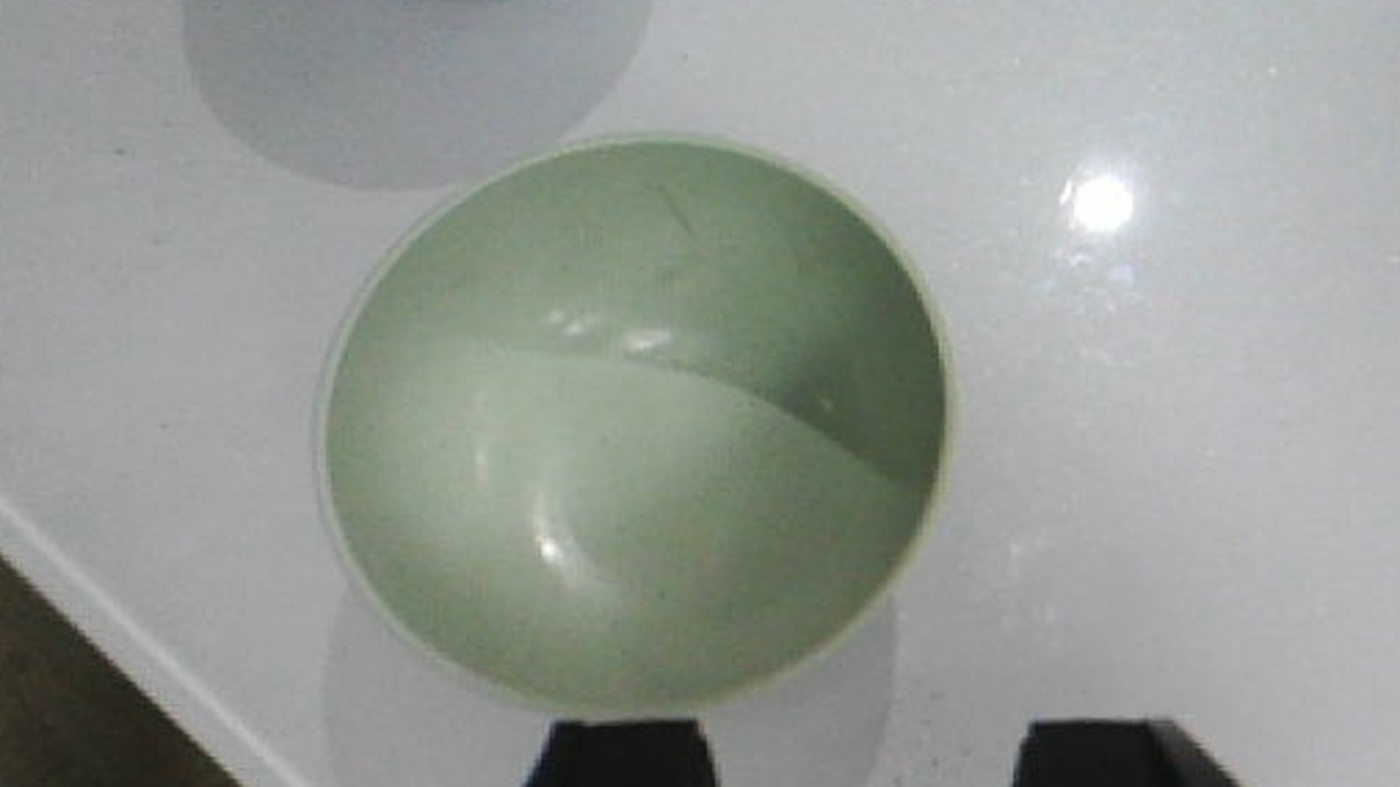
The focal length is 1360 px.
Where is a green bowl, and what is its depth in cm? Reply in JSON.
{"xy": [636, 401], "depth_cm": 34.1}
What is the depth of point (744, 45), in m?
0.386
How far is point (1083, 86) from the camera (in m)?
0.379
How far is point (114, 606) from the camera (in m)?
0.334
